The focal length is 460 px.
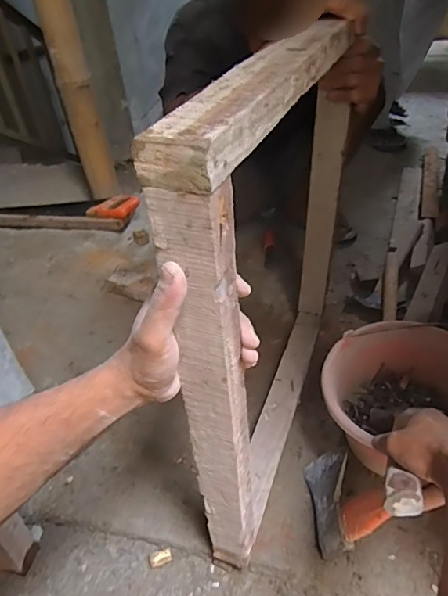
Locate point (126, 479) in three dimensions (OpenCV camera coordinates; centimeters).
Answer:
(-16.2, 30.2, 76.0)

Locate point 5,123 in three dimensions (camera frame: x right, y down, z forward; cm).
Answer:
(-112.5, -90.0, 234.5)

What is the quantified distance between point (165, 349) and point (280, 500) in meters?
0.476

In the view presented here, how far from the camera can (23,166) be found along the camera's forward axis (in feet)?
5.878

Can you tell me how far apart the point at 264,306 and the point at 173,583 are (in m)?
0.609

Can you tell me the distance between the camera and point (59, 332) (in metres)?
1.065

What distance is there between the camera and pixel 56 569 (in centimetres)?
69.1

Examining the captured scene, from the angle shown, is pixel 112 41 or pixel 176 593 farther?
pixel 112 41

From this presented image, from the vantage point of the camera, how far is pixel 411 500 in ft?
1.351

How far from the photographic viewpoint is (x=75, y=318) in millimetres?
1099

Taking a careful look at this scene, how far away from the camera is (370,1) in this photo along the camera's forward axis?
1382 mm

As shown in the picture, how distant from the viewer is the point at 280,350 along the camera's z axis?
959 millimetres

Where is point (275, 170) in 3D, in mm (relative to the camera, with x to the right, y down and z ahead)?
(134, -335, 1193)

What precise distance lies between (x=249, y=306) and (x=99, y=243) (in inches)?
19.88

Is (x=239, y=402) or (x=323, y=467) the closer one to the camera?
(x=239, y=402)

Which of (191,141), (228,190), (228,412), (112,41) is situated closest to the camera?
(191,141)

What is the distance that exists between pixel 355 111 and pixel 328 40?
253mm

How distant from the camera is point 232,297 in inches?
14.68

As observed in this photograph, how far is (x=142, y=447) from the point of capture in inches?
31.53

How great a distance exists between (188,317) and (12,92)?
252.6 centimetres

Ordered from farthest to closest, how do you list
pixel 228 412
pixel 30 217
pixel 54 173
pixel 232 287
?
pixel 54 173 > pixel 30 217 > pixel 228 412 > pixel 232 287

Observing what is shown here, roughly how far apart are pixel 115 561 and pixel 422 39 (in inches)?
72.88
